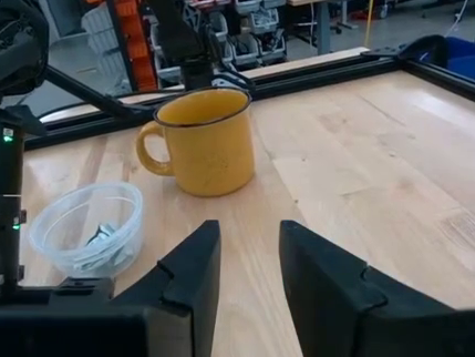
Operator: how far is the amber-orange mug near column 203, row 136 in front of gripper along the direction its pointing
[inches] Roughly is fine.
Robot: 10 in
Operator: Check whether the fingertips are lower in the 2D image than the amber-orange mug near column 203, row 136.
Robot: yes
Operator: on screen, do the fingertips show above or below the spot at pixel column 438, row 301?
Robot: above
